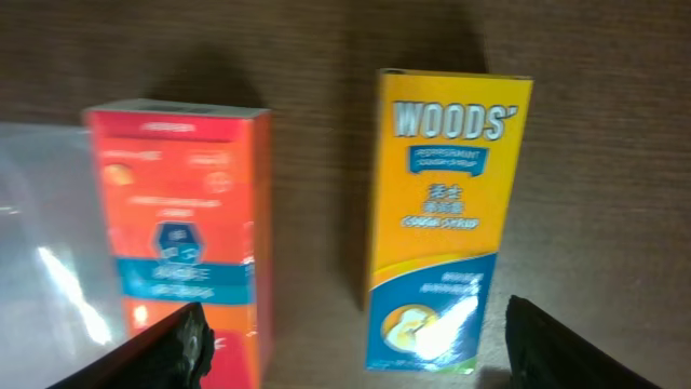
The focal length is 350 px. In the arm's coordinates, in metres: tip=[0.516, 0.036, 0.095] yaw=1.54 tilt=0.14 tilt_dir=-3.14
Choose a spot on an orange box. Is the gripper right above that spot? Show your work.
Orange box: at (184, 151)
Spot straight below the gripper: (344, 204)
Gap right in the picture ≈ -0.066 m
Gap up in the picture ≈ 0.035 m
Picture right, in the arm's axes = (cos(yaw), sin(yaw)) = (cos(1.54), sin(1.54)) = (0.031, 1.000)
Picture up, in the arm's axes = (-sin(yaw), cos(yaw)) = (-1.000, 0.031)
Move = gap right × picture right + gap up × picture up = -0.066 × (0.031, 1.000) + 0.035 × (-1.000, 0.031) = (-0.037, -0.065) m
Goal = tip + move = (0.516, 0.036) + (-0.037, -0.065) = (0.479, -0.029) m
Length of the move = √((-0.037)² + (-0.065)²) = 0.075 m
Lined up (within 0.02 m)? 0.075 ≥ 0.02, so no
